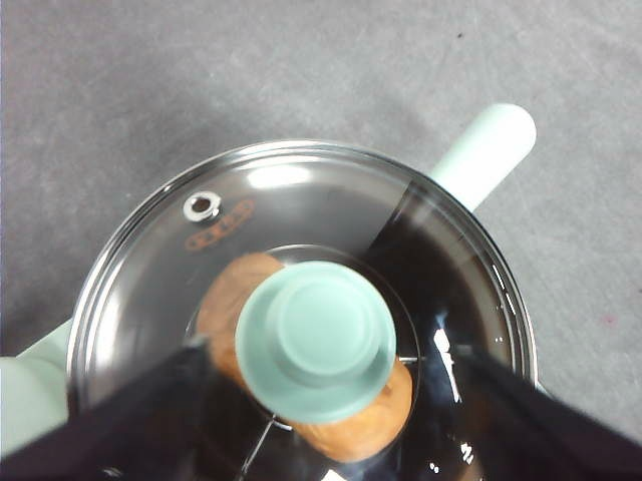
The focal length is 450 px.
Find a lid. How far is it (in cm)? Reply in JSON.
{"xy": [335, 388], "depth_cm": 12.8}
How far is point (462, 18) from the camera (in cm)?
40.3
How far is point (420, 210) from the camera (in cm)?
19.4
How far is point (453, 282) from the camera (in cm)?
18.9
